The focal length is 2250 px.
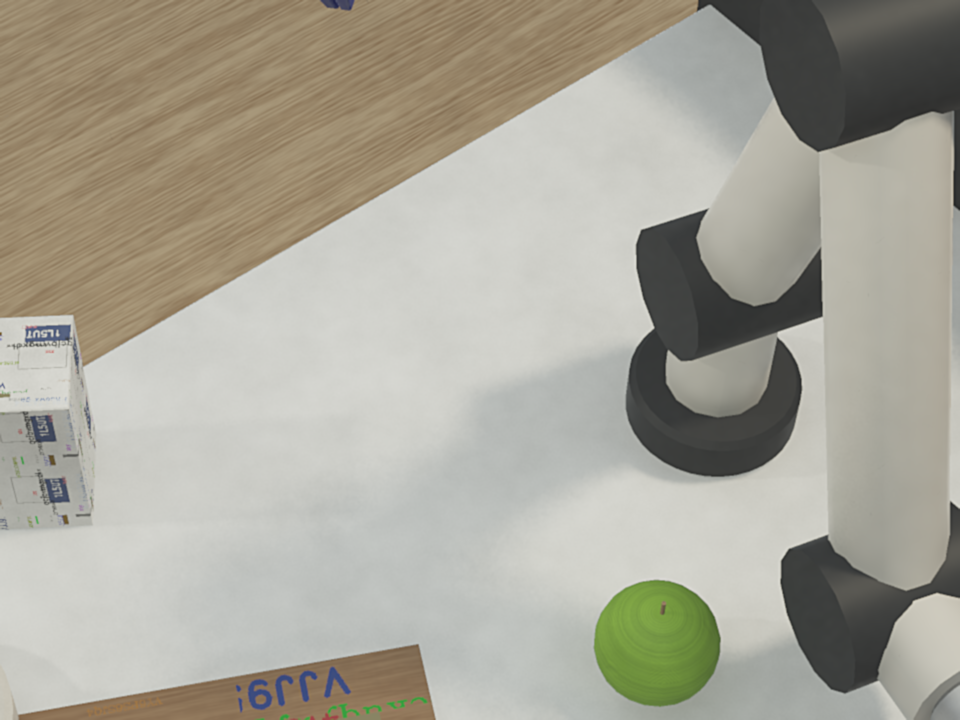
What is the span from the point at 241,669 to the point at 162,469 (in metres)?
0.145

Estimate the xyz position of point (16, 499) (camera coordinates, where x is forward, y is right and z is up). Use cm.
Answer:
(128.1, -26.4, -7.9)

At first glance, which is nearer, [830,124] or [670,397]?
[830,124]

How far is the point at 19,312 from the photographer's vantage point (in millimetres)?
2593

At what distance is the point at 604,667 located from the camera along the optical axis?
48.02 inches

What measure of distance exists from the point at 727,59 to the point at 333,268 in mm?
325

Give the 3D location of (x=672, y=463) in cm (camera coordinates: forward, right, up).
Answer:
(133.6, 11.4, -6.1)

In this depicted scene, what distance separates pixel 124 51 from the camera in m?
2.849

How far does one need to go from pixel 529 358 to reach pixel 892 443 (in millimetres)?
348

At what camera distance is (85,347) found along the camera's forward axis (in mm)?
2564

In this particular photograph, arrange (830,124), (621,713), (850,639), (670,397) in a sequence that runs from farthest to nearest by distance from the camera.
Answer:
(670,397) → (621,713) → (850,639) → (830,124)

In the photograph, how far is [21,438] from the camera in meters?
1.234

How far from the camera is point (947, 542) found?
1144mm

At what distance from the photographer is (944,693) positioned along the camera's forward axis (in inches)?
43.99

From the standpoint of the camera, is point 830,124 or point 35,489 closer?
point 830,124

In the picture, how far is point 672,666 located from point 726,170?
411 millimetres

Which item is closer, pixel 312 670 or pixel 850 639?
pixel 850 639

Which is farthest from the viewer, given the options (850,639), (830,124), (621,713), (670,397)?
(670,397)

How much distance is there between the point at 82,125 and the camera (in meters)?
2.771

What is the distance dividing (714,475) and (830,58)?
1.357ft

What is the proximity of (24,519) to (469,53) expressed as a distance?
1.655 metres

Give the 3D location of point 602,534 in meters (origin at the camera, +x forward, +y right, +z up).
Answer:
(1.313, 0.071, -0.102)

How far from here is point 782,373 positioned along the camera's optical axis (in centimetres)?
134.4
